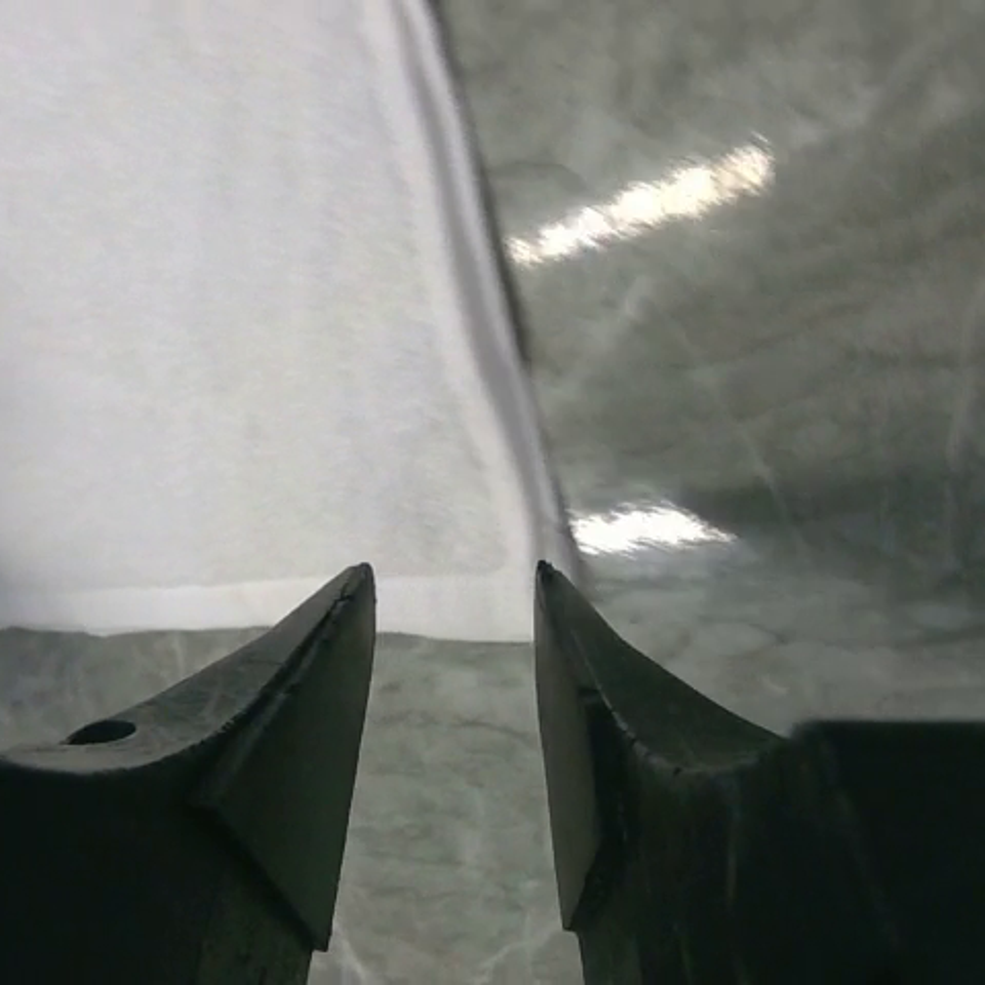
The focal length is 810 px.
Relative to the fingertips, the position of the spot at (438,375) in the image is higher.
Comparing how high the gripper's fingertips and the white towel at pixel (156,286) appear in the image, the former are lower.
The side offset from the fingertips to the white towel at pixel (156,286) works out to 3.5 inches left.
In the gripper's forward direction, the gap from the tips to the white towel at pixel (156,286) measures 4.3 inches.
